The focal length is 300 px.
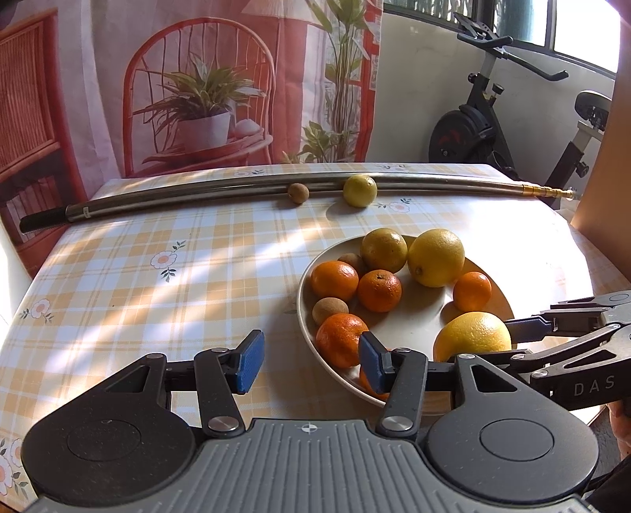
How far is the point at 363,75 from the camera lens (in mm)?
888

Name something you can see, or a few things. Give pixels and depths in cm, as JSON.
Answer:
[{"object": "bare tablecloth", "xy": [158, 284], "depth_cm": 26.8}]

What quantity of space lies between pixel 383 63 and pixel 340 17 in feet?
2.052

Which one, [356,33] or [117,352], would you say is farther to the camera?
[356,33]

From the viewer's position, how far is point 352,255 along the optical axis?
271 mm

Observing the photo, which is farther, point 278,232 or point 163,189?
point 163,189

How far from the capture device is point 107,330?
0.716 ft

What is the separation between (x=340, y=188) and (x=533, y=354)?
0.357 m

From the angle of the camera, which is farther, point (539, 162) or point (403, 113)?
point (403, 113)

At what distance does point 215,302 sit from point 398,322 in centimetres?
16.2

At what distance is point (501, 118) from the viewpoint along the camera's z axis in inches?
43.15

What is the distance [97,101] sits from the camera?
400mm

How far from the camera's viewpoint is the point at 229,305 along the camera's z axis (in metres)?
0.255

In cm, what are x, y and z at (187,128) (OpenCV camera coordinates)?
(-28.1, -32.0, 58.6)

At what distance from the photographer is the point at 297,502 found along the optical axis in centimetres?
3.8

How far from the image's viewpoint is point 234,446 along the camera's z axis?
2.00 inches

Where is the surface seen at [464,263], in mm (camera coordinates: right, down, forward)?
(159, -4, 276)

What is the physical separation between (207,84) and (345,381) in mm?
674
